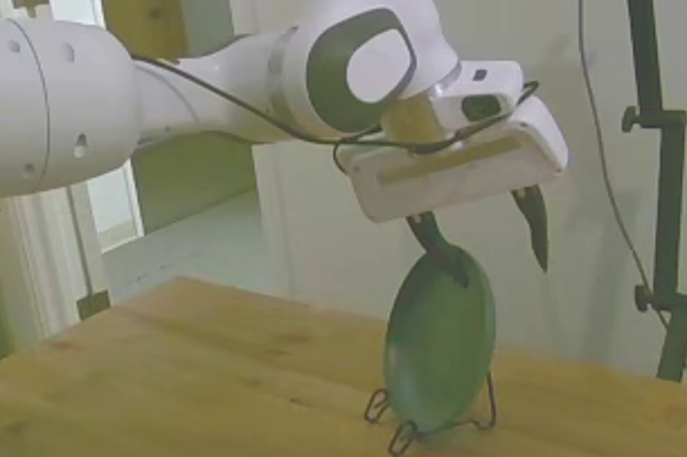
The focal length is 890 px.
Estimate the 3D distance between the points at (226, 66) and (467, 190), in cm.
24.4
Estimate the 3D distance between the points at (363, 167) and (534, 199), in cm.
15.7
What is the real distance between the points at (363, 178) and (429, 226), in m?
0.079
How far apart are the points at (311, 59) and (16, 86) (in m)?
0.234
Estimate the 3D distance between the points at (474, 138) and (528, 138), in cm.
4.6
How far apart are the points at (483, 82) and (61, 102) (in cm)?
37.3
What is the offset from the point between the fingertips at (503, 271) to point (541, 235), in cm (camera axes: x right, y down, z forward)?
2.4, -3.8, -4.8
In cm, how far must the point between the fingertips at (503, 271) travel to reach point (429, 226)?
8.7
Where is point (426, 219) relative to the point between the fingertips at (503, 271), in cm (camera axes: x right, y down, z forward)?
-7.6, -5.1, -1.7
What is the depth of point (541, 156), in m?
0.758
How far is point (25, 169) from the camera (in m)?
0.518
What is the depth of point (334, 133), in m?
0.689
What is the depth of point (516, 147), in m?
0.762
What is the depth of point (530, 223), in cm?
80.6
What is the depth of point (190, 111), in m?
0.715
